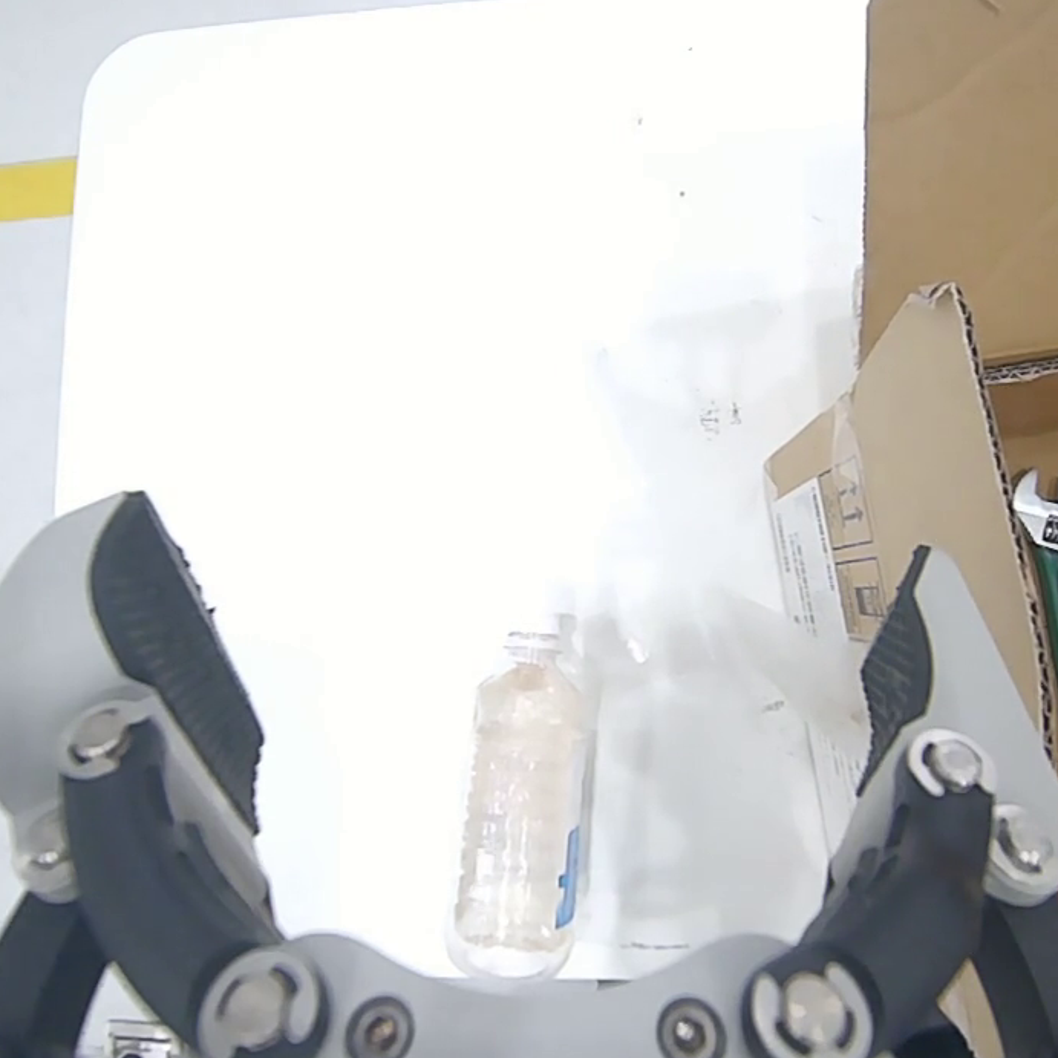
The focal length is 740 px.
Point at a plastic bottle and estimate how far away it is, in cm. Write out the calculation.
Location: (532, 715)
Endpoints: (469, 793), (581, 802)
Apparent size = √((581 − 469)² + (802 − 793)²) = 112 px
Physical size ≈ 6.1 cm
Depth = focal length × physical size ÷ apparent size = 740 × 6.1 ÷ 112 = 40.3 cm
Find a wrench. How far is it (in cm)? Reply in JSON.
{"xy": [1049, 525], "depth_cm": 40.6}
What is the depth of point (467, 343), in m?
0.451
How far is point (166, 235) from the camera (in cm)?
46.9
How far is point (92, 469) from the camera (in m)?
0.444
